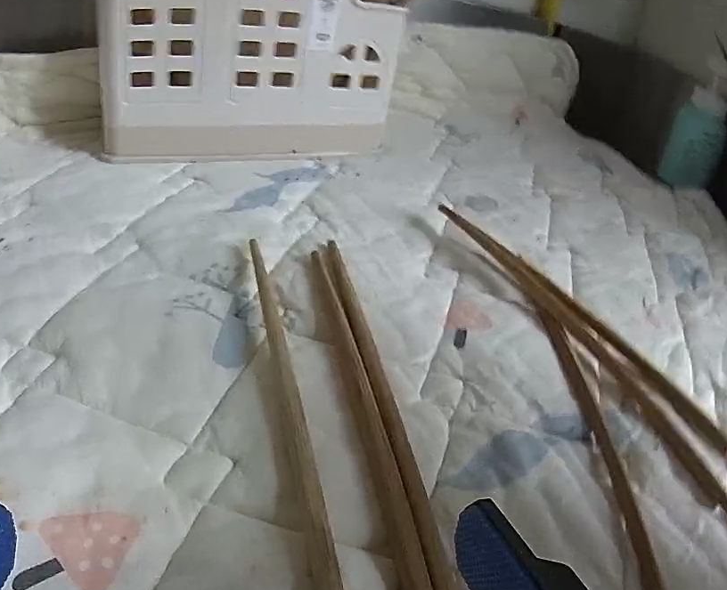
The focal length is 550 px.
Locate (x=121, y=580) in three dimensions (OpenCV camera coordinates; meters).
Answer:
(-0.059, 0.073, 0.116)

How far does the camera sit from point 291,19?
0.958 ft

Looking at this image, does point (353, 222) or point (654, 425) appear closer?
point (654, 425)

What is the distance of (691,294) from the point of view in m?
0.32

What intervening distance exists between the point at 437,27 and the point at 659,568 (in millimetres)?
434

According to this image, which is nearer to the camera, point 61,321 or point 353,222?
point 61,321

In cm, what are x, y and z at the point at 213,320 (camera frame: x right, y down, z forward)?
(-5.7, 1.0, 20.3)

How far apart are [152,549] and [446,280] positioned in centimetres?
17.9

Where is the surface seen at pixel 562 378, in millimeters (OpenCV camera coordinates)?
(85, 33, 220)

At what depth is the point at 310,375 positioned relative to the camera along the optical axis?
0.627 feet

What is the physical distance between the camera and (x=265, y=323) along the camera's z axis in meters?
0.21

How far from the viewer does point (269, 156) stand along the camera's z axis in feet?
1.10

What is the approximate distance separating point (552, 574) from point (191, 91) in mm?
301

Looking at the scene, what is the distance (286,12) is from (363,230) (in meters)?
0.14

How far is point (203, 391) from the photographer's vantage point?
17.4 cm

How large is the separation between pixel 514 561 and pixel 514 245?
0.24 meters

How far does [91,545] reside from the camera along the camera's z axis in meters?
0.12

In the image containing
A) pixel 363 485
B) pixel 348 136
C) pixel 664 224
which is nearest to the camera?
pixel 363 485

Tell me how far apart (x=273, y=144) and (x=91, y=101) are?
130mm

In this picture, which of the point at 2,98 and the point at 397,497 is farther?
the point at 2,98

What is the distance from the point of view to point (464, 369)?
0.21 meters

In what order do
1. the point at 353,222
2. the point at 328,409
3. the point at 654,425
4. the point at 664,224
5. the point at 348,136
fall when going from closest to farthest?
the point at 328,409, the point at 654,425, the point at 353,222, the point at 348,136, the point at 664,224

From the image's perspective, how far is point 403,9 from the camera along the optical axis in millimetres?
322
